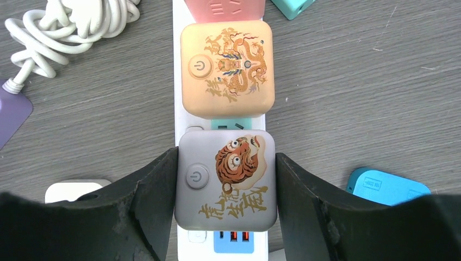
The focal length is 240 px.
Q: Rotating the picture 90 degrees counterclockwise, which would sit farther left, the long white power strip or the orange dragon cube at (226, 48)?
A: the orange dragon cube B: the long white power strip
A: A
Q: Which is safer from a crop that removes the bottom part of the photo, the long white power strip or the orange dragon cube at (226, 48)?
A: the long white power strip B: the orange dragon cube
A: B
